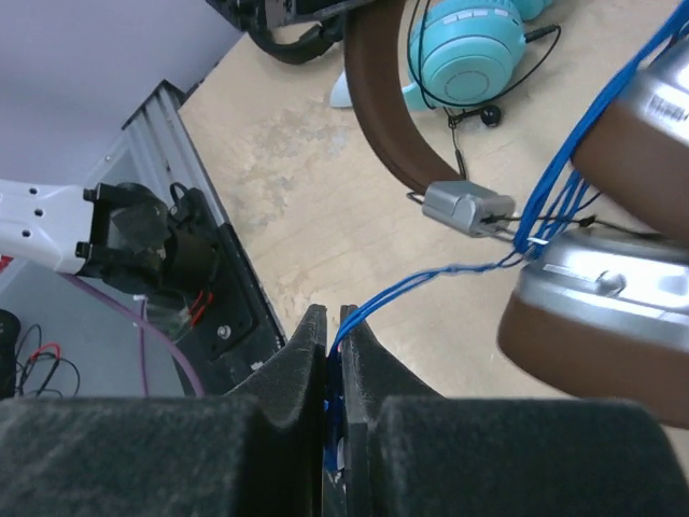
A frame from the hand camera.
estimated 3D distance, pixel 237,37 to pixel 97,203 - 0.36 metres
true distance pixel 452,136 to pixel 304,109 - 0.18 metres
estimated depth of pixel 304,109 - 0.50 metres
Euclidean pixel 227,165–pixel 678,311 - 0.49 metres
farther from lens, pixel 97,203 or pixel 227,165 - pixel 227,165
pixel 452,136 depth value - 0.40 metres
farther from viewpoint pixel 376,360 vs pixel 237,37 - pixel 237,37
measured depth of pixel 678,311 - 0.13 metres
